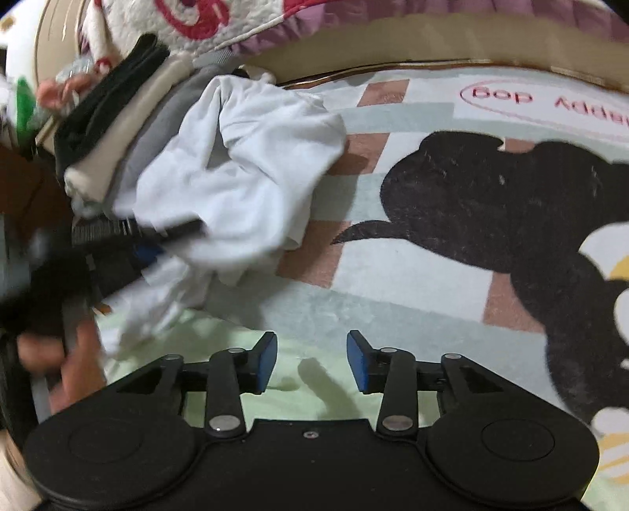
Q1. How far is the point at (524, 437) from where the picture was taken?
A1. 4.2 centimeters

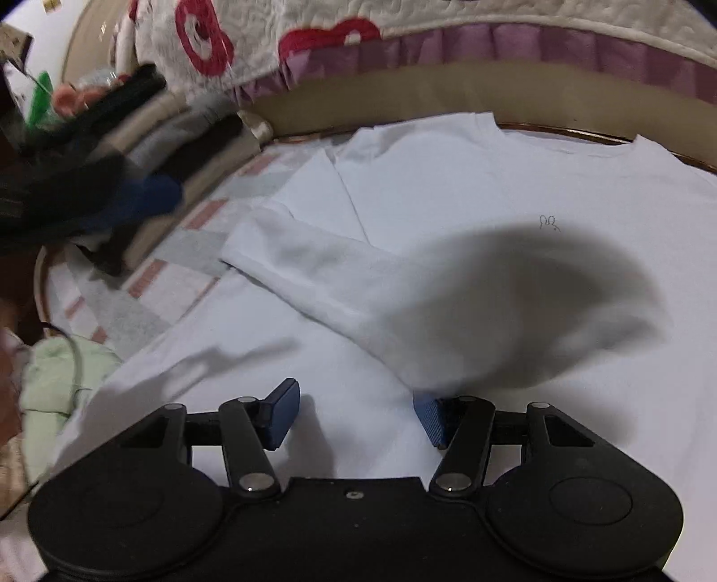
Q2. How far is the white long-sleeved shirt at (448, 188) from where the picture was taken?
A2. 25.2 centimeters

